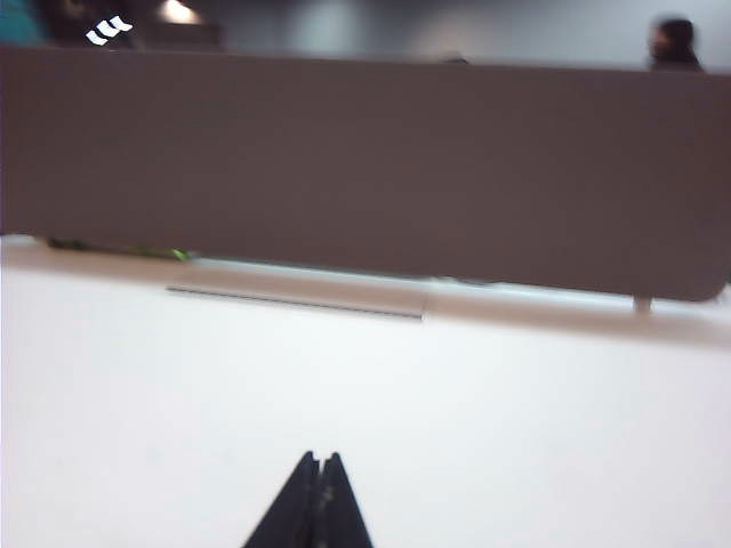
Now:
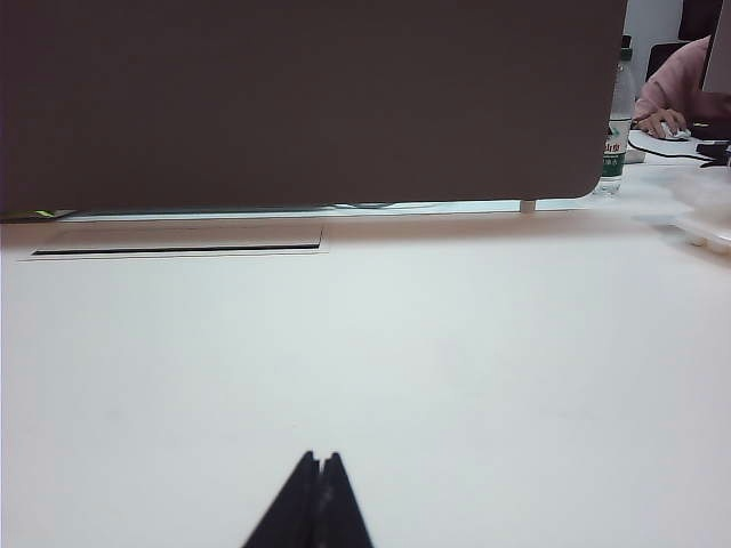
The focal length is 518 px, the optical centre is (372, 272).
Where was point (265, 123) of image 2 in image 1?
[386, 196]
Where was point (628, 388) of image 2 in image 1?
out of view
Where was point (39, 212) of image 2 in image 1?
[174, 252]
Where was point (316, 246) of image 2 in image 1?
[419, 316]
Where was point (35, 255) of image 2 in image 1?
[165, 289]
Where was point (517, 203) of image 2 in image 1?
[630, 301]
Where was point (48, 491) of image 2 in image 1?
[160, 523]
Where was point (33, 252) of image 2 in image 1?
[165, 287]
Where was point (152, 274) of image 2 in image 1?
[265, 324]
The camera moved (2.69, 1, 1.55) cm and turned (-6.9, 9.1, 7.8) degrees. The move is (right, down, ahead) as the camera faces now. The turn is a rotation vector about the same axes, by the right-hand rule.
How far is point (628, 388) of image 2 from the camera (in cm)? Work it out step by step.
Same point in image 1: out of view, so can't triangulate
Depth ≈ 39.3 cm
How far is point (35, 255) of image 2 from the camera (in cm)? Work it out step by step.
Same point in image 1: (165, 289)
Lens distortion: small
Corrected for the turn = (165, 289) rotated by (6.9, -9.1, -7.8) degrees = (63, 262)
Shift in x = 63 - 35 = 28 px
Pixels from centre = 63 - 372 = -309 px
Depth = (focal length × move right - pixels from centre × move ahead) / shift = (518 × 2.69 - (-309) × 1.55) / 28 = (1393.42 - (-478.95)) / 28 = 1872.37 / 28 = 66.9 cm
